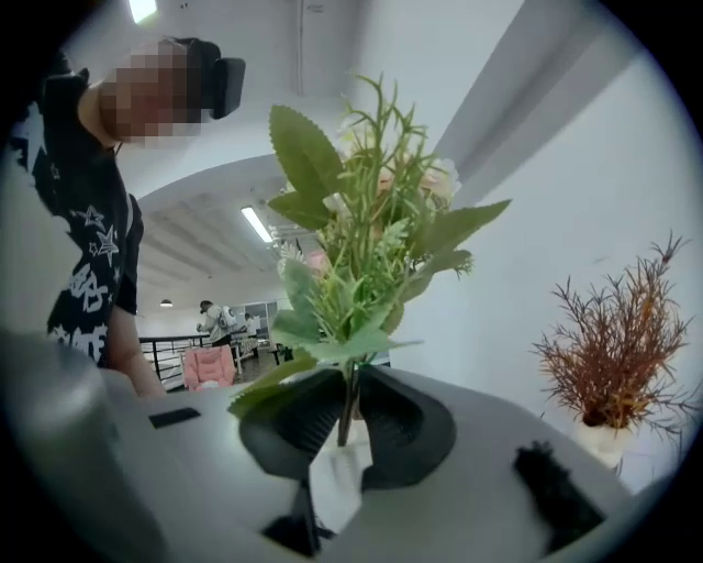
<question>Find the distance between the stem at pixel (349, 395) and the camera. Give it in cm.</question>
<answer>9.6</answer>
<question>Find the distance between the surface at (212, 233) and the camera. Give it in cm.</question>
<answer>286.6</answer>
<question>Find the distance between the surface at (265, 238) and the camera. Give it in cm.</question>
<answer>310.3</answer>
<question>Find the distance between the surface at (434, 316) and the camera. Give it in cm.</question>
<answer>66.8</answer>
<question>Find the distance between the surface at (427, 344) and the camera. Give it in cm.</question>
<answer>65.7</answer>
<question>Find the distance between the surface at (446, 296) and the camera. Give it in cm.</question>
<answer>66.7</answer>
